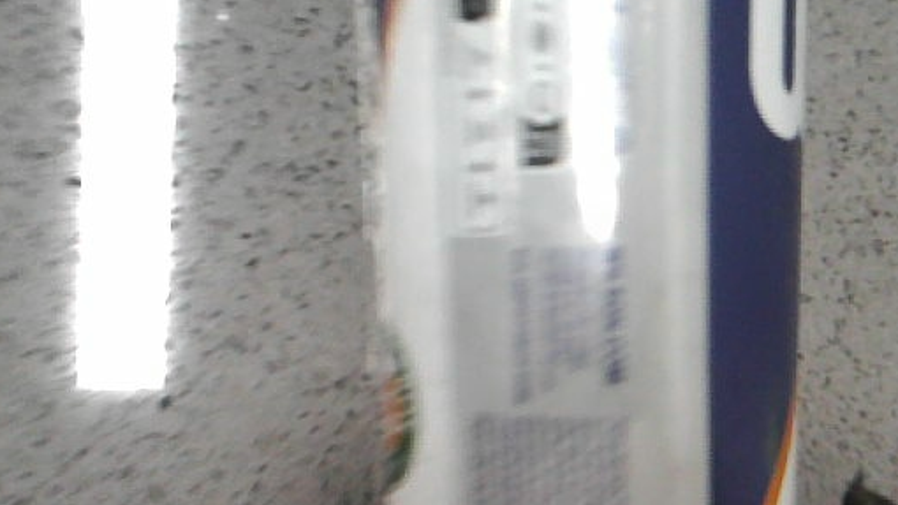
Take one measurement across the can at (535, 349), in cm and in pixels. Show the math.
Physical size ≈ 4.6 cm
Endpoints: (387, 347), (794, 353)
Apparent size = √((794 - 387)² + (353 - 347)²) = 407 px
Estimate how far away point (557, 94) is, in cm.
8.3
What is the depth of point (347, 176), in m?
0.182
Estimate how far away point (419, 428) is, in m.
0.092
